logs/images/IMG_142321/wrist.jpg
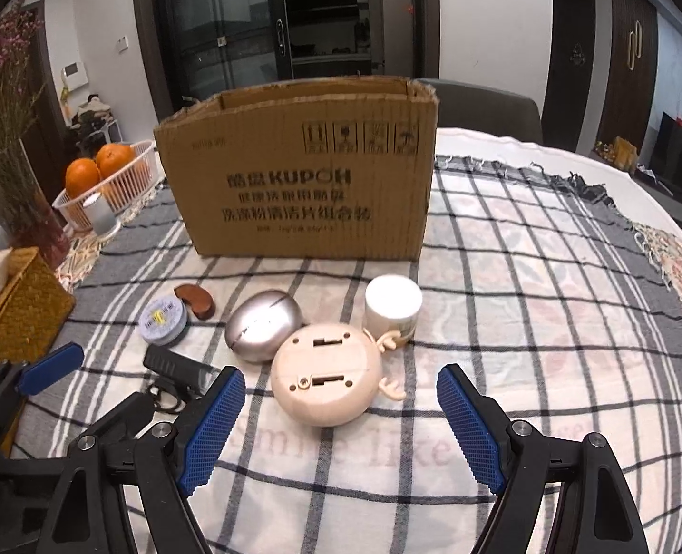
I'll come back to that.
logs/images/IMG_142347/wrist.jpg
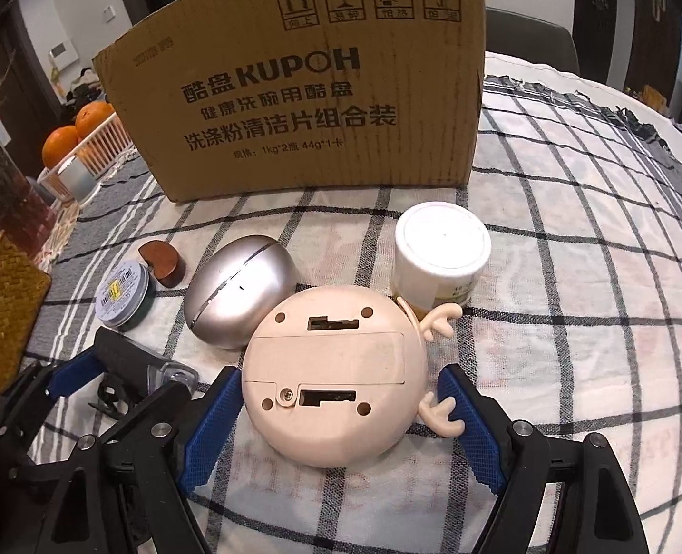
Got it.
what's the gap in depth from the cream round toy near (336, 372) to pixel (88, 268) 115 millimetres
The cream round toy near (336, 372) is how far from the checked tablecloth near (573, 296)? 135 millimetres
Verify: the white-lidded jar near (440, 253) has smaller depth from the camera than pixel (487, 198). Yes
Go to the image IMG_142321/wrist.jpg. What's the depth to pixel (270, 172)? 215 millimetres
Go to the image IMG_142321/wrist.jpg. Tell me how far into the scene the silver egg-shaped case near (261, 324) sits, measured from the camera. 199 millimetres
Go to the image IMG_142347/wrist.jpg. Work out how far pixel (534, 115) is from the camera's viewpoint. 233 millimetres
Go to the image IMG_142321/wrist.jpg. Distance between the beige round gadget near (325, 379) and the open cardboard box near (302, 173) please 149 millimetres
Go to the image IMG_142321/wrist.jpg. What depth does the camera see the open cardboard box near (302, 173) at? 213 millimetres
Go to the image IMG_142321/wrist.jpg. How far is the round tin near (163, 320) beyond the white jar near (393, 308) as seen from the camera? 30 millimetres
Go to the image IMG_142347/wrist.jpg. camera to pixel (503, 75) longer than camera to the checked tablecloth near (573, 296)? Yes
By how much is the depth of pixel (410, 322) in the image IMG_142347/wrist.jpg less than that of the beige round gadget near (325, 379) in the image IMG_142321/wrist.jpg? 65 millimetres
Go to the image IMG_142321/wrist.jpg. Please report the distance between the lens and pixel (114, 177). 369 millimetres
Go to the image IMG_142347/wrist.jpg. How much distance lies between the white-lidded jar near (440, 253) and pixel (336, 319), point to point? 45 millimetres
